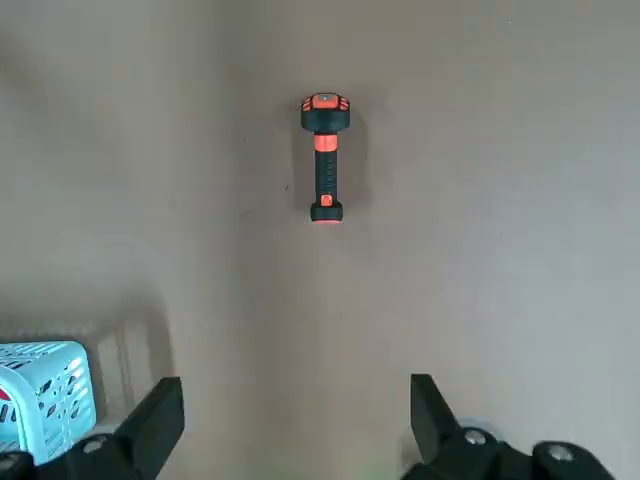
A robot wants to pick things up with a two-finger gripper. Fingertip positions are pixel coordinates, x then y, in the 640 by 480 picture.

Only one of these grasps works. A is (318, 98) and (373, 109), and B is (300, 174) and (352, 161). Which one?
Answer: B

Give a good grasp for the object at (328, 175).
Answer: [[308, 159], [343, 159]]

